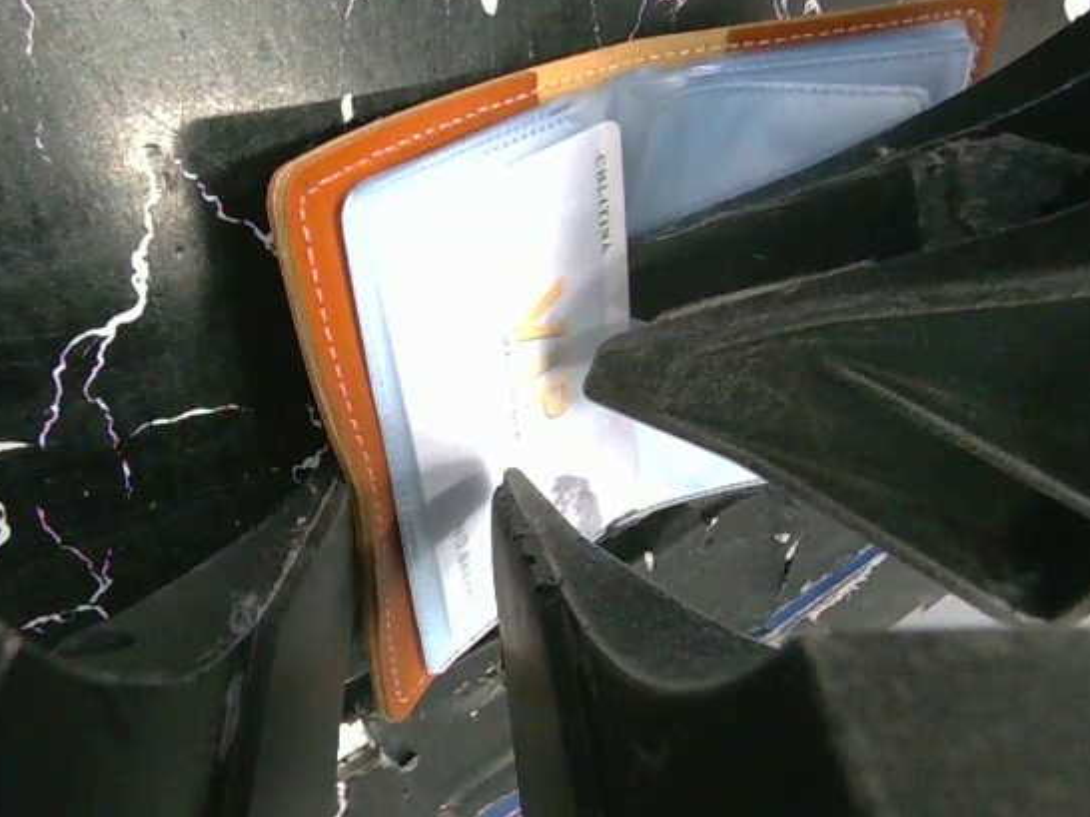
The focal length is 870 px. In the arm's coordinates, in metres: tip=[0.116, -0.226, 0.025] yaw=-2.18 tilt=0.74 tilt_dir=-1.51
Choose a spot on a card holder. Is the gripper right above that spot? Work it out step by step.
Card holder: at (721, 66)
Where the gripper would land: (419, 482)
Gap right in the image ≈ 0.064 m
Gap up in the image ≈ 0.065 m
Image right, in the arm's axes = (cos(yaw), sin(yaw)) = (cos(-2.18), sin(-2.18)) = (-0.572, -0.820)
Image up, in the arm's axes = (-sin(yaw), cos(yaw)) = (0.820, -0.572)
Move = gap right * image right + gap up * image up = 0.064 * (-0.572, -0.820) + 0.065 * (0.820, -0.572) = (0.017, -0.090) m
Target = tip + move = (0.116, -0.226) + (0.017, -0.090) = (0.133, -0.316) m
Distance to move = sqrt(0.017^2 + (-0.090)^2) = 0.092 m
Lined up (within 0.02 m)? 0.092 >= 0.02, so no
